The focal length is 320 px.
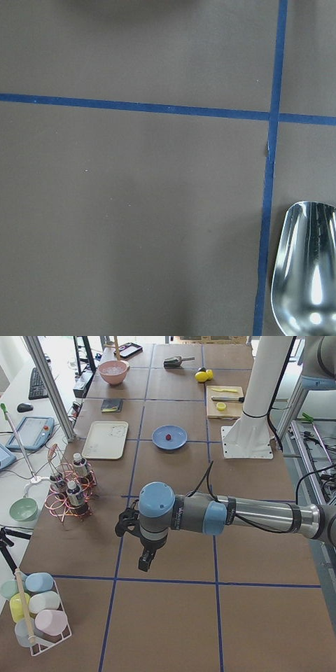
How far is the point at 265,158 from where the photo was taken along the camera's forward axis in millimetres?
364

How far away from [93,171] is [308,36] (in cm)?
29.7

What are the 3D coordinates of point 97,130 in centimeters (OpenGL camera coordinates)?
(-8.5, 4.5, -39.2)

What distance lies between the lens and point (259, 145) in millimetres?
366

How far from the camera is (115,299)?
376 millimetres

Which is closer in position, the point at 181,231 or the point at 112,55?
the point at 181,231

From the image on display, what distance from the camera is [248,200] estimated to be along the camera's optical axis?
1.194ft

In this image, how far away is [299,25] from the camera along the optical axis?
1.211 feet

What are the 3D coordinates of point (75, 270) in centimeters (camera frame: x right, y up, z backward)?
(-10.8, -11.9, -38.5)

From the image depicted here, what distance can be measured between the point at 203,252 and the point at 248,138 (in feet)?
0.461

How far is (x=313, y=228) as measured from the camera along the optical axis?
1.121ft

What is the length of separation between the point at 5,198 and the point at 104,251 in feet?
0.447

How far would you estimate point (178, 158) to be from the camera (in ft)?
1.238

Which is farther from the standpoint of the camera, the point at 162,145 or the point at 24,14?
the point at 24,14

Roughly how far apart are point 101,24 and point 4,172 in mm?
216

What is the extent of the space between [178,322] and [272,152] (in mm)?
220

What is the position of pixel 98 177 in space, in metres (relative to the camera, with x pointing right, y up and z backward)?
(-0.081, -0.011, -0.388)

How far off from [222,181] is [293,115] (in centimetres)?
11.1

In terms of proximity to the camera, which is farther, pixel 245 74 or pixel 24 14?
pixel 24 14

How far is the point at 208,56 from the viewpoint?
38.1 centimetres

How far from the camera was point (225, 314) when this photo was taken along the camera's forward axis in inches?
14.15
